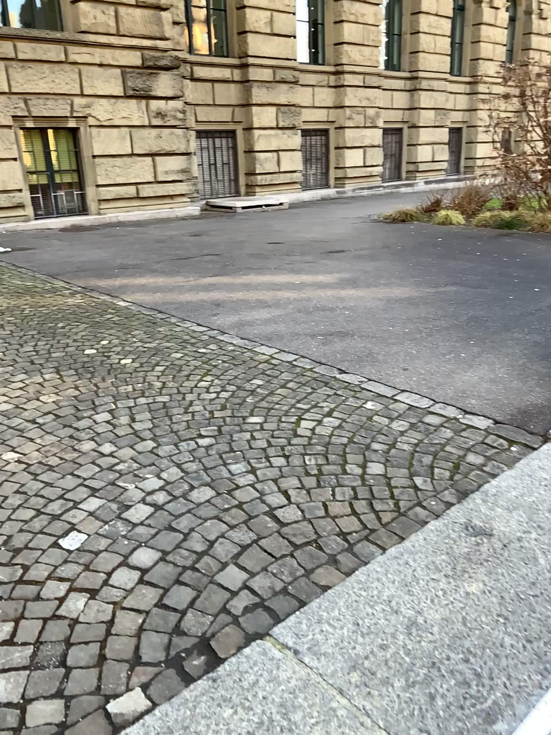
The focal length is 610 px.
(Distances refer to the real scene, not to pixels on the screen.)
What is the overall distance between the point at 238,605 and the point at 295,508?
55cm

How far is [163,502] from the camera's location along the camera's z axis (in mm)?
2363

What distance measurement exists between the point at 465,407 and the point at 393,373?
58 centimetres

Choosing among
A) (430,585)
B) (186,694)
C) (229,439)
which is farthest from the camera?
(229,439)

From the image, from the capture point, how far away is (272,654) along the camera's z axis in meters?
1.64

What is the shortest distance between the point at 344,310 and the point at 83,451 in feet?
8.98

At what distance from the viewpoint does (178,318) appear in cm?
477

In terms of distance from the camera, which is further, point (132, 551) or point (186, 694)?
point (132, 551)

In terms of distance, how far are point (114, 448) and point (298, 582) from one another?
4.04 feet

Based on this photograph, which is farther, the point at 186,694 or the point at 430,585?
the point at 430,585

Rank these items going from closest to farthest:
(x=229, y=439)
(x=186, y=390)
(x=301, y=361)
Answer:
(x=229, y=439) < (x=186, y=390) < (x=301, y=361)

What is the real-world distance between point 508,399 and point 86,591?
2245 millimetres

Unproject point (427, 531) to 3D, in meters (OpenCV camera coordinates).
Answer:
(0.54, 0.60, 2.14)

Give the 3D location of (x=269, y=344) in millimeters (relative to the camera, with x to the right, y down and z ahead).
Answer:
(-31, -101, 4133)

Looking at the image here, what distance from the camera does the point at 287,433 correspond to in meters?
2.89

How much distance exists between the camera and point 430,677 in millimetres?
1557

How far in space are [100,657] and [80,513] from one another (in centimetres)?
73

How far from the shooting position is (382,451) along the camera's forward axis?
2.70 m

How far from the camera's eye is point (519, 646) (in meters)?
1.64

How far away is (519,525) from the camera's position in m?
2.12

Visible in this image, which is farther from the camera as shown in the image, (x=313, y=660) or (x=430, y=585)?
(x=430, y=585)

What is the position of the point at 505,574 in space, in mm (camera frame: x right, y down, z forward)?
(721, 671, 1901)

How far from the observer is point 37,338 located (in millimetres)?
4395
